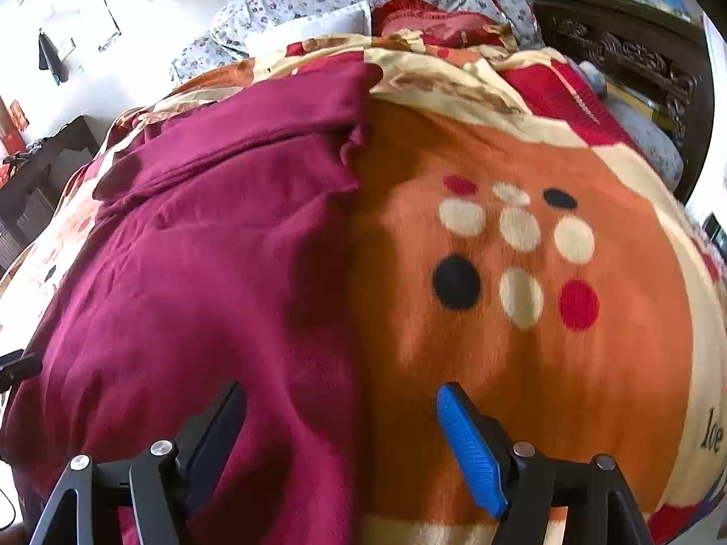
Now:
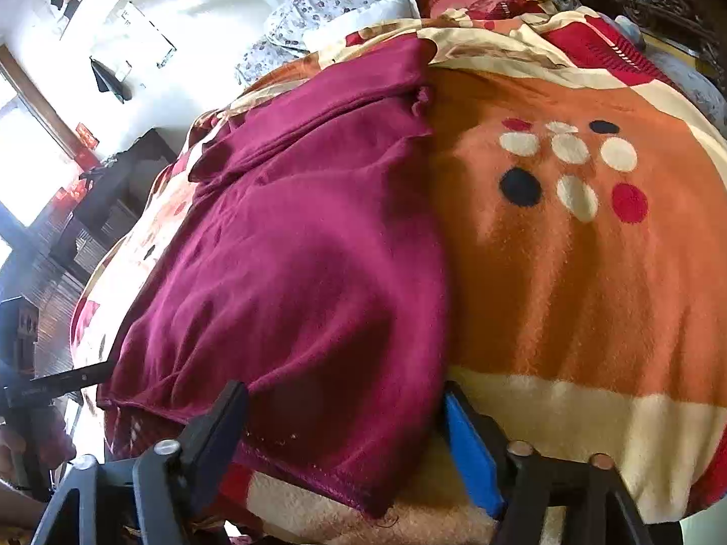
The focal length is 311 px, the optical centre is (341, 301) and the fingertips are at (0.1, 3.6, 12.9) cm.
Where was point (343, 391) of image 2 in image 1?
[242, 528]
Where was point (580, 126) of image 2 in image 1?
[532, 195]
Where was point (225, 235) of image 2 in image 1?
[117, 284]
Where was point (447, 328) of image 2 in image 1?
[356, 473]
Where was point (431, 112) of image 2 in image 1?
[362, 157]
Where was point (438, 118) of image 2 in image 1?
[368, 165]
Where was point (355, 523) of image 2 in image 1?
out of view
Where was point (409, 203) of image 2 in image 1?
[321, 292]
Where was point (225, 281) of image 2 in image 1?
[113, 351]
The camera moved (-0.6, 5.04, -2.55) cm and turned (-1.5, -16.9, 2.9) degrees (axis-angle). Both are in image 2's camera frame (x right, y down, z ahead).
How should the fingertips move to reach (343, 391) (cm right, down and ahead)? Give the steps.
In image 1: (242, 528)
Lens distortion: too large to triangulate
Depth by eye ≈ 12.8 cm
Right of the camera = (x − centre x) × depth / focal length = (343 − 341) × 12.8 / 311 = 0.1 cm
Down from the camera = (y − centre y) × depth / focal length = (391 − 301) × 12.8 / 311 = 3.7 cm
Offset = (right, down, depth) − fingertips = (0.1, 3.7, 12.8) − (0.1, 3.6, 12.9) = (0.0, 0.1, -0.1) cm
If I closed now, would that point be between the fingertips? yes
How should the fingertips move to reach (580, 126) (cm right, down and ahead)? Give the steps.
In image 1: (532, 195)
Lens distortion: too large to triangulate
Depth by eye ≈ 16.8 cm
Right of the camera ≈ 19.8 cm
Down from the camera ≈ -14.5 cm
Offset = (right, down, depth) − fingertips = (19.8, -14.5, 16.8) − (0.1, 3.6, 12.9) = (19.7, -18.1, 3.9) cm
If I closed now, would that point be between the fingertips? no
